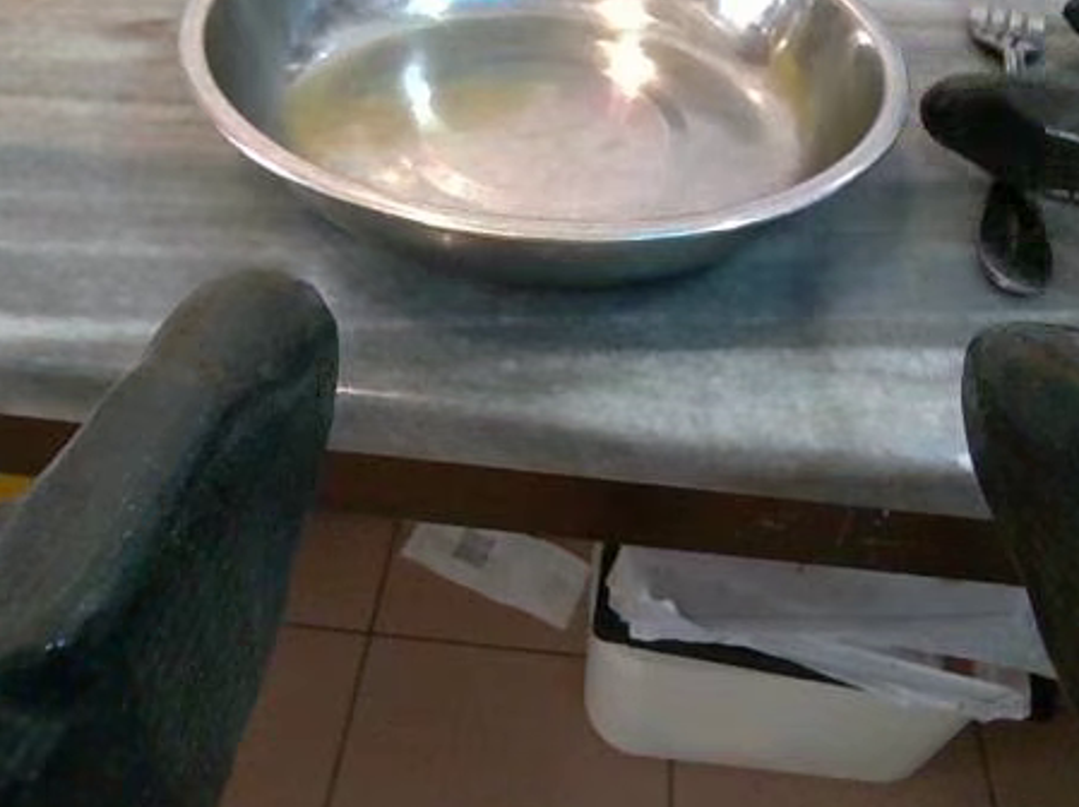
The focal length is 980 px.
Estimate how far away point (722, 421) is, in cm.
17.9
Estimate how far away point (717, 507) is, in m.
0.18
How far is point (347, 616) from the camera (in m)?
0.85
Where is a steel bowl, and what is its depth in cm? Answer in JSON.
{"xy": [561, 90], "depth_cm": 25.2}
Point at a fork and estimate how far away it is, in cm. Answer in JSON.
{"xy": [1008, 22], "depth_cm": 30.3}
